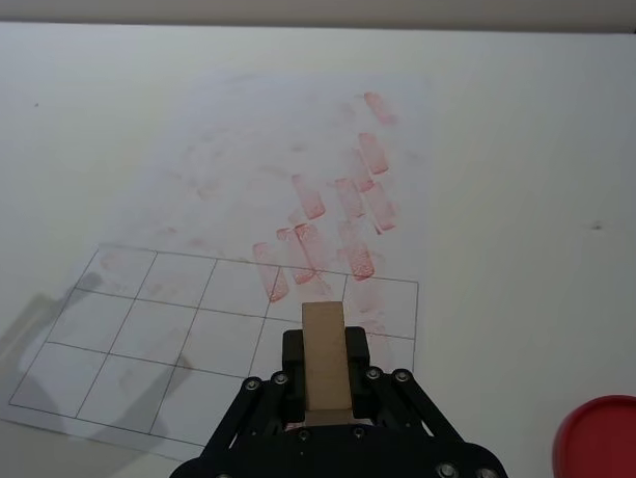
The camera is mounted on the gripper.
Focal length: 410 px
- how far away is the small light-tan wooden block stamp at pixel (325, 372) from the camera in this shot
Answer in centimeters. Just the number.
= 15.5
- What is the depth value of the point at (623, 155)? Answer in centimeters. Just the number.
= 26.6
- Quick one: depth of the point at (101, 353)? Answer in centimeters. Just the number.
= 21.8
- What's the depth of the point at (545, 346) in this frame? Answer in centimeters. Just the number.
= 20.2
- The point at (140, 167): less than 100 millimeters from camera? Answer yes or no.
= no
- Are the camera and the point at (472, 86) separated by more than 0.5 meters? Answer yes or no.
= no
